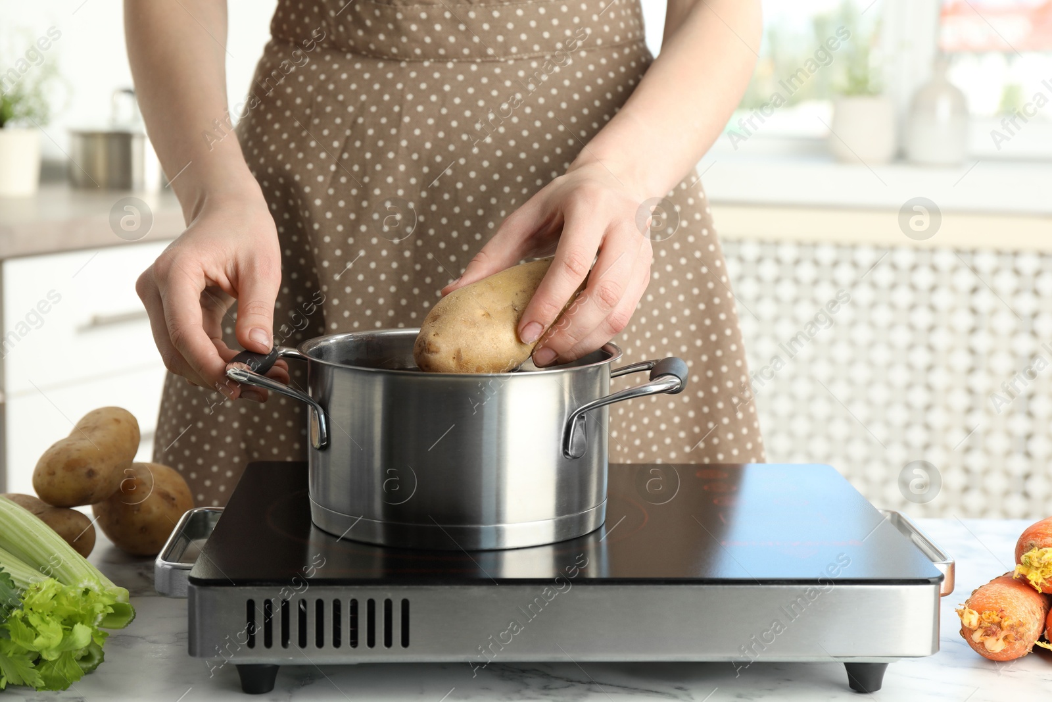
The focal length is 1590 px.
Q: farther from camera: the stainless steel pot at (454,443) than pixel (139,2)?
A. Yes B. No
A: B
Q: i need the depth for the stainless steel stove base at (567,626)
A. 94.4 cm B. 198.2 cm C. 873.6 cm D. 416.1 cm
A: A
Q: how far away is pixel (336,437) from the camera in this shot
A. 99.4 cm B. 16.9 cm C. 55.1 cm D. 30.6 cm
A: A
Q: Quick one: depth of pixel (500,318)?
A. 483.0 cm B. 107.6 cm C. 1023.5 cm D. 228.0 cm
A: B
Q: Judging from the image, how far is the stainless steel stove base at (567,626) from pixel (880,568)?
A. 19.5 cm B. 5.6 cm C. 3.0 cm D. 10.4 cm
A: A
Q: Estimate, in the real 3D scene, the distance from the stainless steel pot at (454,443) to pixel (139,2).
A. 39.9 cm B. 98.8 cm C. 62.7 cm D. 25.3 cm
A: C
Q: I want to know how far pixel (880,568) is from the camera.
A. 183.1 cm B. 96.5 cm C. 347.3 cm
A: B
